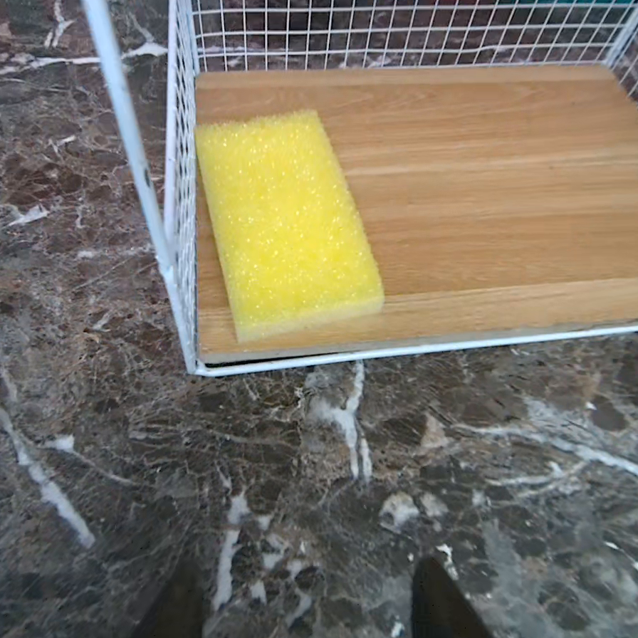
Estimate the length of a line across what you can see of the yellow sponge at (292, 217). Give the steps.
True size ~ 6.9 cm
Edge pixels: (215, 235), (354, 203)
Size in the image = sqrt((354 - 215)**2 + (235 - 203)**2) = 143 px
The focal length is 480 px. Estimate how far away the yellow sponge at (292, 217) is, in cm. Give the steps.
Depth = focal length * true size / size in the image = 480 * 6.9 / 143 = 23.2 cm
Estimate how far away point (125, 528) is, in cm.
19.2
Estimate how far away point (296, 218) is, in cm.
23.1
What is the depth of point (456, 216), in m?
0.264
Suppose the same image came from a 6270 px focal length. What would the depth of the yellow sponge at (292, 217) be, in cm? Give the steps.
Depth = focal length * true size / size in the image = 6270 * 6.9 / 143 = 302.5 cm
